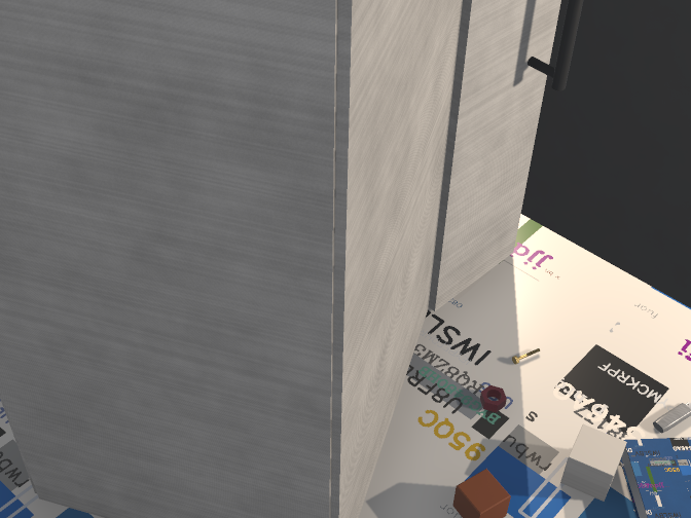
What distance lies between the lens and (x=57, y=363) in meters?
0.630

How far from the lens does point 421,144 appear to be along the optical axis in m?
0.653

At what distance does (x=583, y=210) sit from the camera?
1.345 m

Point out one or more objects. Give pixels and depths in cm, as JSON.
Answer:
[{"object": "nut", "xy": [496, 394], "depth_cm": 84.3}, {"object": "plug", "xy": [674, 416], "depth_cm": 82.6}, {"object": "block", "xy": [481, 497], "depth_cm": 74.2}]

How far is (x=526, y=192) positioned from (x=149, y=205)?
0.970m

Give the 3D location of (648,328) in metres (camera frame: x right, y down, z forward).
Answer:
(0.279, 0.064, 0.907)

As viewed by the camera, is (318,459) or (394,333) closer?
(318,459)

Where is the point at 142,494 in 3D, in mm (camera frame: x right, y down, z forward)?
(-147, 170, 715)

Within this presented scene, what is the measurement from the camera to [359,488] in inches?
28.73

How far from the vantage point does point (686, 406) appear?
0.834 metres

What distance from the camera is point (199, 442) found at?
64.4cm

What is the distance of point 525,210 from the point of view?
142.2 cm

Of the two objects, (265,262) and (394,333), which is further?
(394,333)

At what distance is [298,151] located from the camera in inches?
17.71

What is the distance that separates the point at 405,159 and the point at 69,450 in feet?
1.049

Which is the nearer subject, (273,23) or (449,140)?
(273,23)

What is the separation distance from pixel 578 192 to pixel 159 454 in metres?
0.829

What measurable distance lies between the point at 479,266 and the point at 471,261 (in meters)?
0.022
